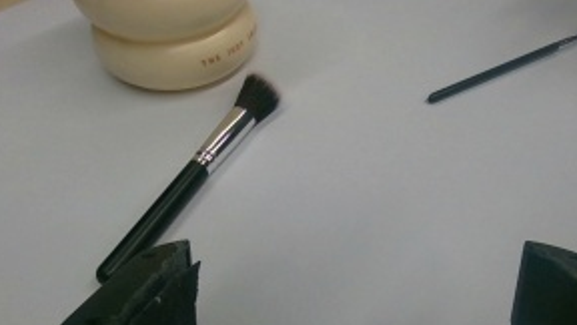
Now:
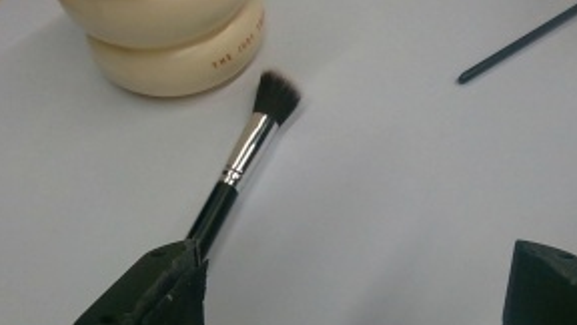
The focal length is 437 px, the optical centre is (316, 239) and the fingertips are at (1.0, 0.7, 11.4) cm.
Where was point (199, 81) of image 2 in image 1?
[189, 77]
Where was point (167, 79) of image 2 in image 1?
[159, 71]
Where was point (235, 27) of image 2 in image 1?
[227, 32]
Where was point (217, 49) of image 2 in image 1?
[208, 49]
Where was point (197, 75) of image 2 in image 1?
[187, 71]
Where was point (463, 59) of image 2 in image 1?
[435, 82]
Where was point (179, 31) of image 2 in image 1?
[173, 25]
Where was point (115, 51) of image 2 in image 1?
[115, 42]
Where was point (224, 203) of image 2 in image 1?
[193, 181]
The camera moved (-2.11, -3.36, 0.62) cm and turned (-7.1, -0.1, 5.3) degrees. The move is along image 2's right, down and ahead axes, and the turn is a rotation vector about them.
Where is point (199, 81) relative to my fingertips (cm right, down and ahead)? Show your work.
Match in image 1: (189, 77)
Lens distortion: small
Corrected for the turn = (189, 77) rotated by (7.1, 0.1, -5.3) degrees = (165, 26)
Shift in y = 26 - 81 = -55 px
Pixels from centre = 26 - 239 = -213 px
Depth = (focal length · move down - pixels from centre · move ahead) / shift = (437 · (-3.36) - (-213) · 0.62) / (-55) = (-1468.32 - (-132.06)) / (-55) = -1336.26 / (-55) = 24.3 cm
Right of the camera = (x - centre x) · depth / focal length = (199 - 316) · 24.3 / 437 = -6.5 cm
Down from the camera = (y - centre y) · depth / focal length = (81 - 239) · 24.3 / 437 = -8.8 cm
From the fingertips = (right, down, depth) - fingertips = (-6.5, -8.8, 24.3) - (1.0, 0.7, 11.4) = (-7.5, -9.5, 12.9) cm
Would the fingertips close on that exact spot? no
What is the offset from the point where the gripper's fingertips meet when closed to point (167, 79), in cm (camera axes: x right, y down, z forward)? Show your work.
Match in image 1: (159, 71)
Lens distortion: small
Corrected for the turn = (159, 71) rotated by (7.1, 0.1, -5.3) degrees = (133, 22)
Shift in y = 22 - 79 = -57 px
Pixels from centre = 22 - 239 = -217 px
Depth = (focal length · move down - pixels from centre · move ahead) / shift = (437 · (-3.36) - (-217) · 0.62) / (-57) = (-1468.32 - (-134.54)) / (-57) = -1333.78 / (-57) = 23.4 cm
Right of the camera = (x - centre x) · depth / focal length = (167 - 316) · 23.4 / 437 = -8.0 cm
Down from the camera = (y - centre y) · depth / focal length = (79 - 239) · 23.4 / 437 = -8.6 cm
From the fingertips = (right, down, depth) - fingertips = (-8.0, -8.6, 23.4) - (1.0, 0.7, 11.4) = (-9.0, -9.3, 12.0) cm
Would the fingertips close on that exact spot? no
